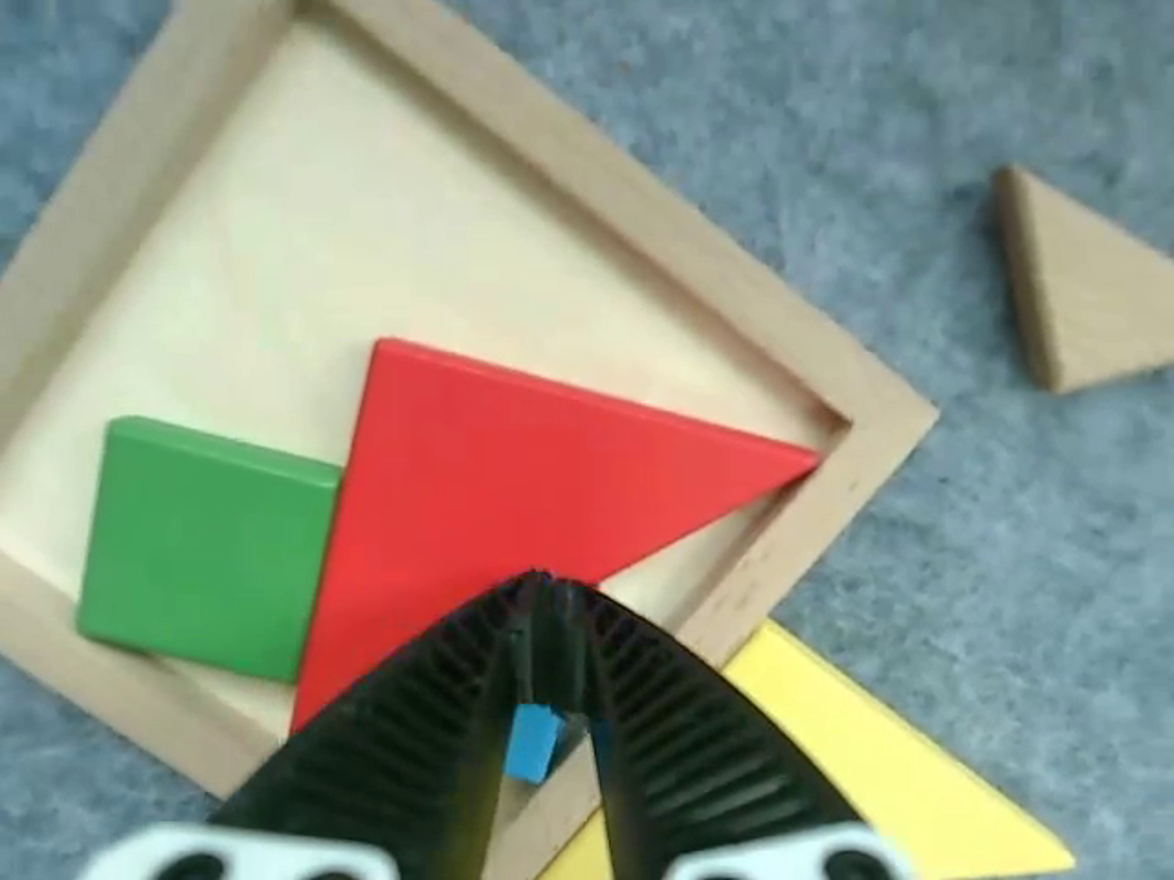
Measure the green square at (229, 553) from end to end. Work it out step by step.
True span ≈ 3.5 cm
Opposite edges: (92, 522), (318, 573)
Span in pixels = √((318 − 92)² + (573 − 522)²) = 232 px
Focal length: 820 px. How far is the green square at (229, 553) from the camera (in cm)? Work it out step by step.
Distance = focal length × true span / span in pixels = 820 × 3.5 / 232 = 12.4 cm
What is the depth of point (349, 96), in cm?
12.4
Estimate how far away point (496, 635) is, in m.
0.107
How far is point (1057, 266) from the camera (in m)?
0.119
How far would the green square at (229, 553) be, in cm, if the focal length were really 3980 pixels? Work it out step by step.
Distance = focal length × true span / span in pixels = 3980 × 3.5 / 232 = 60.0 cm
